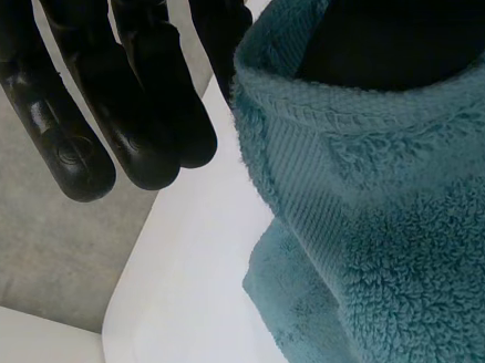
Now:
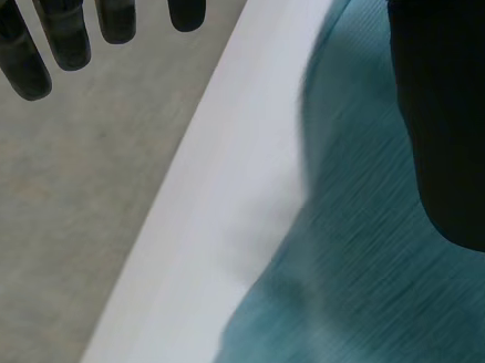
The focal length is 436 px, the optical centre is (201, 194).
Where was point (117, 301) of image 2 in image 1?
[150, 230]
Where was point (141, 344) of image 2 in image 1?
[174, 267]
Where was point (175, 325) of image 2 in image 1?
[207, 249]
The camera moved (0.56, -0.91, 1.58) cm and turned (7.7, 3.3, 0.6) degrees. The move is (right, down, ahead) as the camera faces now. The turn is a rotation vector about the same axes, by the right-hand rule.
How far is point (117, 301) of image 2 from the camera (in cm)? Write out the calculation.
Same point in image 1: (150, 230)
Lens distortion: small
Corrected for the turn = (150, 230) rotated by (-7.7, -3.3, -0.6) degrees = (124, 291)
Disparity in y = 291 − 301 = -10 px
Pixels from centre = 291 − 194 = 97 px
Depth = (focal length × move down − pixels from centre × move ahead) / disparity = (436 × (-0.91) − 97 × 1.58) / (-10) = (-396.76 − 153.26) / (-10) = -550.02 / (-10) = 55.0 cm
